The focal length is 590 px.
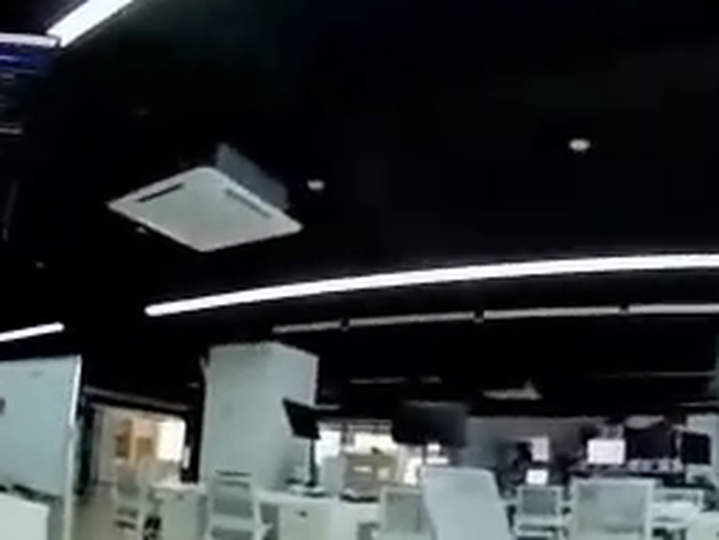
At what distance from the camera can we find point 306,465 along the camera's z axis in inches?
194.34

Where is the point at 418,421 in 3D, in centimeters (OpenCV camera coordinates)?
(44.9, 116.6, 444.1)

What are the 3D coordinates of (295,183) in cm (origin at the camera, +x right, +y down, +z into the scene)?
(-41.1, -55.7, 371.6)

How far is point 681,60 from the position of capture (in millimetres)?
2258

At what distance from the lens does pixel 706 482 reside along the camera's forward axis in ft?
14.466

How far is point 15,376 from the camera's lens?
2.553 m

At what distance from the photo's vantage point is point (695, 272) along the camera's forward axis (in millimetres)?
4265

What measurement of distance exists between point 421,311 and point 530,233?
52.23 inches

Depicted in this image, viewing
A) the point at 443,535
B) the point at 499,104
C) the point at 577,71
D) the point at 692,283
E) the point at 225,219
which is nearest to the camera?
the point at 443,535

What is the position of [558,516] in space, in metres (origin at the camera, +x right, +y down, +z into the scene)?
(1.806, 2.223, 4.824)

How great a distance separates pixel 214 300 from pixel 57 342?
5.662 feet

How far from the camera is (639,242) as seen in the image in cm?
396.6

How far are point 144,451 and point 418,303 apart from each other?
2.858 metres

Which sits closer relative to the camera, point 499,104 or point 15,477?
point 15,477

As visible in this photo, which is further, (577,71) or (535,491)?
(535,491)

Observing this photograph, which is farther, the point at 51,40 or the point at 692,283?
the point at 692,283

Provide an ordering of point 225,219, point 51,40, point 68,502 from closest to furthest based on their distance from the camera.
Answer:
point 51,40, point 68,502, point 225,219

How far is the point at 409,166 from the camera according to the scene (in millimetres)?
3451

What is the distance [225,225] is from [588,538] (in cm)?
288.2

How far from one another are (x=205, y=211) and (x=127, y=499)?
2.621 m

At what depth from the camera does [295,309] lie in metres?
5.212

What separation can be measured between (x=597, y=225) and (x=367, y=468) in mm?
2754

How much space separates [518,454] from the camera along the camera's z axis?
504.8 centimetres
